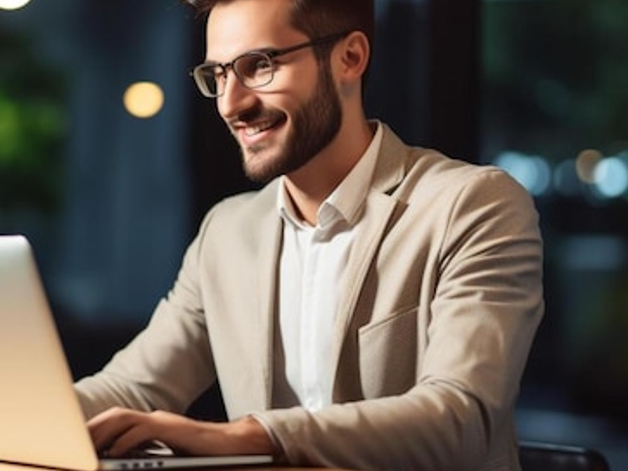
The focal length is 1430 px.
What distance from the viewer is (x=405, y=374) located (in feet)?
8.03

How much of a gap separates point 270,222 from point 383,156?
249 mm

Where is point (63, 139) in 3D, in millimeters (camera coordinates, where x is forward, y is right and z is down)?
(4299, -761, -291)

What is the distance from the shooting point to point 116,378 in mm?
2671

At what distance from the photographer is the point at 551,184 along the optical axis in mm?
3349

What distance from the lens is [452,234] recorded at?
7.81 ft

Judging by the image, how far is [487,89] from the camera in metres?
3.41

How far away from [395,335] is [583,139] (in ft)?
3.44

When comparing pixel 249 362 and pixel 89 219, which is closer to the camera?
pixel 249 362

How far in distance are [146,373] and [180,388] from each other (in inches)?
3.2

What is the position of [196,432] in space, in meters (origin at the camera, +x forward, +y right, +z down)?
(1.91, -0.16, 0.26)

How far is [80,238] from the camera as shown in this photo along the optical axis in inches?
168

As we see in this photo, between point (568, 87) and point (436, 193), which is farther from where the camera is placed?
point (568, 87)

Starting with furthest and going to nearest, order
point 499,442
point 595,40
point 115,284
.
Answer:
point 115,284
point 595,40
point 499,442

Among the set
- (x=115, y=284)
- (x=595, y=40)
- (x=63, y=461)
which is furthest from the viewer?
(x=115, y=284)

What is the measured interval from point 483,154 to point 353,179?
890 mm

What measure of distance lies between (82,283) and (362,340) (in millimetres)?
1934

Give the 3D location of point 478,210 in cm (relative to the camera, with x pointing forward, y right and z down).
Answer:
(238, 27, -4)

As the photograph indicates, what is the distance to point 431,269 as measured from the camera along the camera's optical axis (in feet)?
7.90

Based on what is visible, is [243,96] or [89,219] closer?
[243,96]

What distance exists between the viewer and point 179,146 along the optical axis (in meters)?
3.96

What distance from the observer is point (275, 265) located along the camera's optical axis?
103 inches

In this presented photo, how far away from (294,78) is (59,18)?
184 cm
